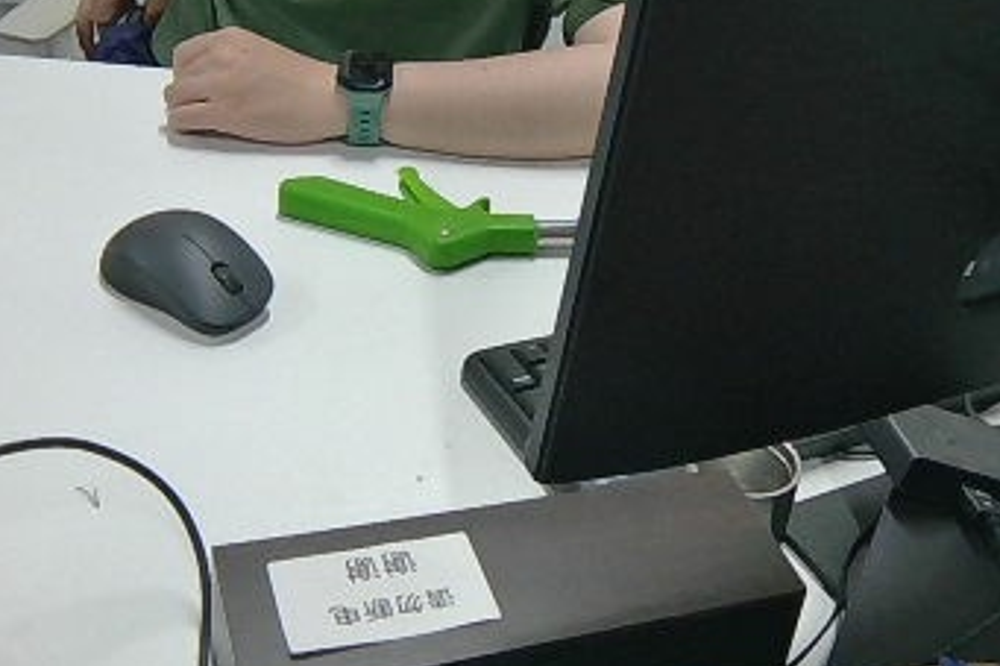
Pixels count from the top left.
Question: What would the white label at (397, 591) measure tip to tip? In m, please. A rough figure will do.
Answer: 0.08

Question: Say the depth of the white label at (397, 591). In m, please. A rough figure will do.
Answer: 0.52

